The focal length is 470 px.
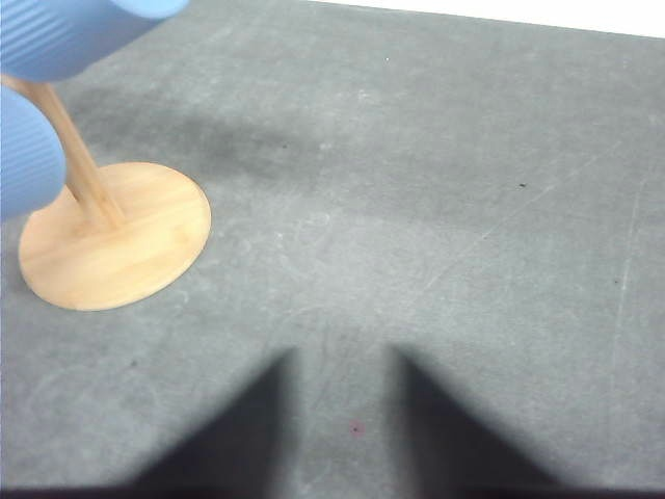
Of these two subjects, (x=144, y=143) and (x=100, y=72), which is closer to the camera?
(x=144, y=143)

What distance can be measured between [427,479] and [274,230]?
0.32 metres

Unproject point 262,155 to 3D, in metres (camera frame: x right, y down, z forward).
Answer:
(-0.076, -0.089, 0.452)

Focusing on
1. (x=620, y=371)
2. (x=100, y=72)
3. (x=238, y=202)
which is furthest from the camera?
(x=100, y=72)

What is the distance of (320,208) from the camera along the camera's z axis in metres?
0.41

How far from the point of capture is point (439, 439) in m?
0.08

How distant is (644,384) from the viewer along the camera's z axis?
311 mm

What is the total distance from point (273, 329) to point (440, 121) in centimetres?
27.8

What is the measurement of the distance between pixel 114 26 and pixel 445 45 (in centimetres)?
45.7

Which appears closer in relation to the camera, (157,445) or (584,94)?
(157,445)

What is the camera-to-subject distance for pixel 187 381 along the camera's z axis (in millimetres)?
317

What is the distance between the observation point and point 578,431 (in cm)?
29.3

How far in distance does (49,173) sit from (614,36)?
62.4 centimetres

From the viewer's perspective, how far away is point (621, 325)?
0.34m

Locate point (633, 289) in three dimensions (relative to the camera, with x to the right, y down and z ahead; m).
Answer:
(0.219, 0.031, 0.355)

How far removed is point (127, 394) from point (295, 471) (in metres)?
0.12

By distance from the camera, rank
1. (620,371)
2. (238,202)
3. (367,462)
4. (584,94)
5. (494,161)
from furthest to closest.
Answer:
(584,94) > (494,161) > (238,202) > (620,371) > (367,462)

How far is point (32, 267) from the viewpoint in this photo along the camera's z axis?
0.36 meters

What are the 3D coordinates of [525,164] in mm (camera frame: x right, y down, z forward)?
(171, -77, 438)

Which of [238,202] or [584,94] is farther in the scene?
[584,94]

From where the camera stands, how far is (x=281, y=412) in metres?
0.09

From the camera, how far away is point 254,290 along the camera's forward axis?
1.179 feet

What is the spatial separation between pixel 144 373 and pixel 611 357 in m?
0.32
